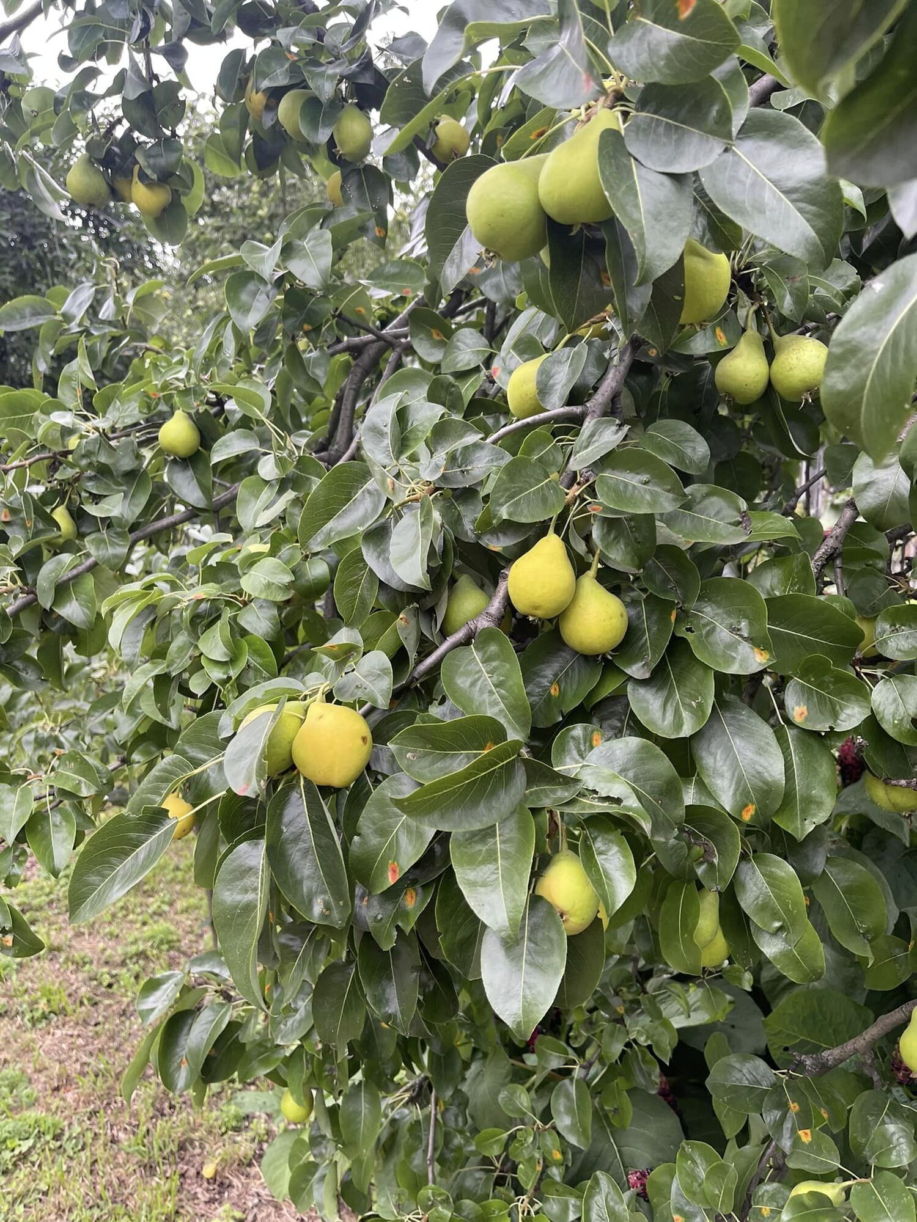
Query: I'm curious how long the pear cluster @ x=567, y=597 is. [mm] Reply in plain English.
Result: Maybe 89 mm.
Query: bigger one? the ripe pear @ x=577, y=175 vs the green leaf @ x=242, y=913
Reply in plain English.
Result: The green leaf is larger.
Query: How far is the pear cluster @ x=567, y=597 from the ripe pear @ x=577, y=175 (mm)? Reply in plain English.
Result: The distance is about 259 mm.
